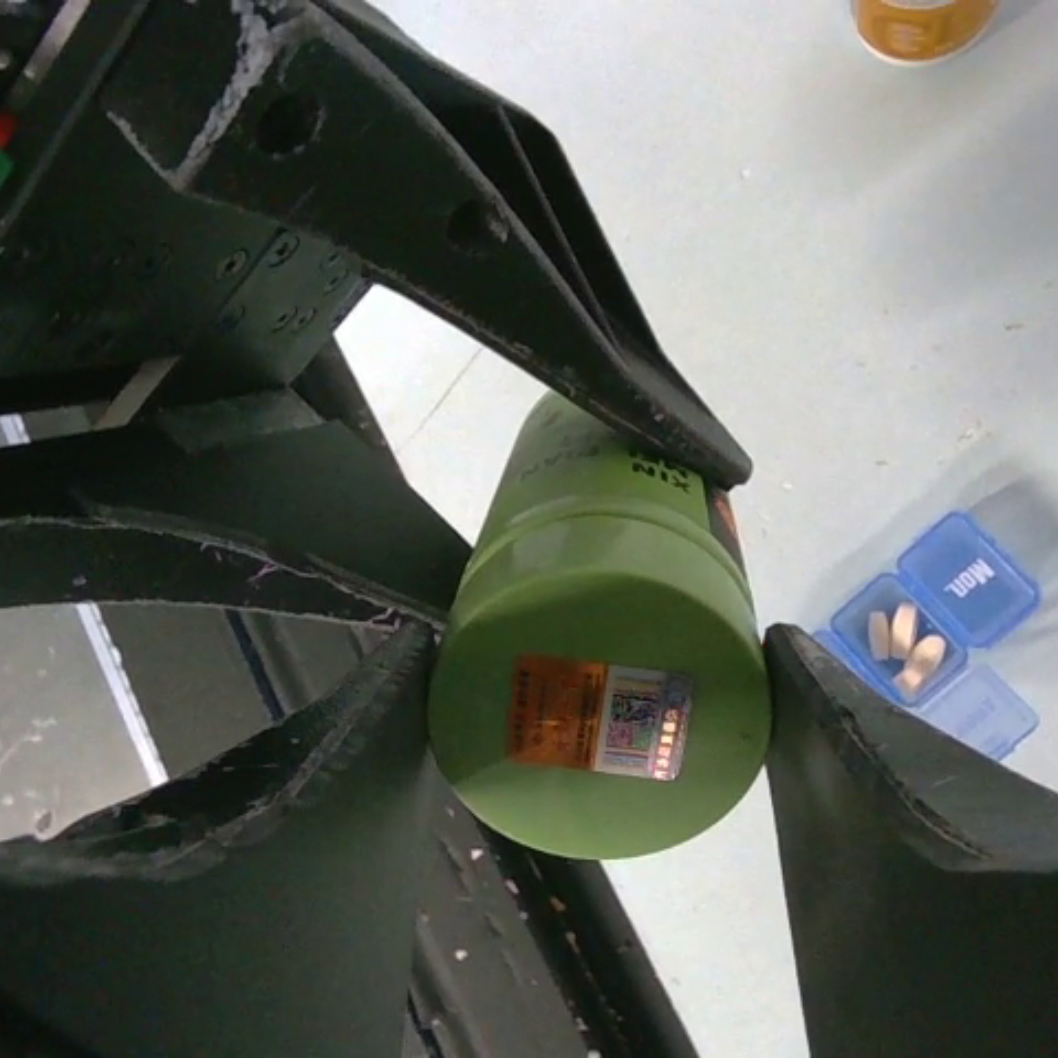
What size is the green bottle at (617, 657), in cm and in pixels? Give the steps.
Actual size ≈ 6.5 cm
Edge pixels: (543, 849), (689, 473)
Apparent size = √((689 - 543)² + (849 - 473)²) = 403 px
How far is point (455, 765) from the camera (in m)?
0.089
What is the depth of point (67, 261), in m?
0.109
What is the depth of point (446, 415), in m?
0.376
